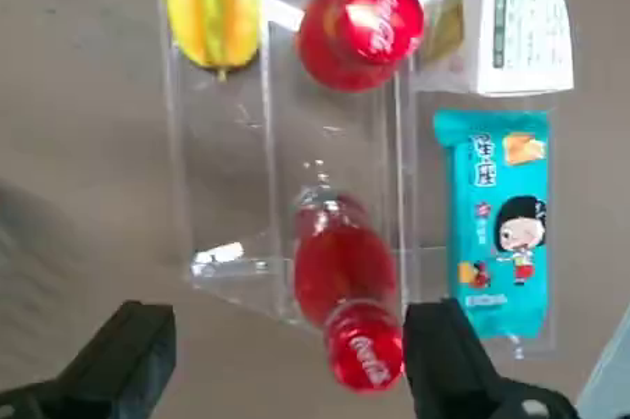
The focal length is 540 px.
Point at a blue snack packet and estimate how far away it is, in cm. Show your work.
Location: (498, 151)
Edges: (491, 112), (491, 337)
Size in the image = 337 - 112 = 225 px
Real size ≈ 11.7 cm
Depth = focal length · real size / size in the image = 540 · 11.7 / 225 = 28.1 cm
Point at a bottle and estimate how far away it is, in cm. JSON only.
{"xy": [346, 280], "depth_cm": 22.9}
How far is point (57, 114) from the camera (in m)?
0.421
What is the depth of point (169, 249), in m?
0.441
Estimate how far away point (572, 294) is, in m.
0.476
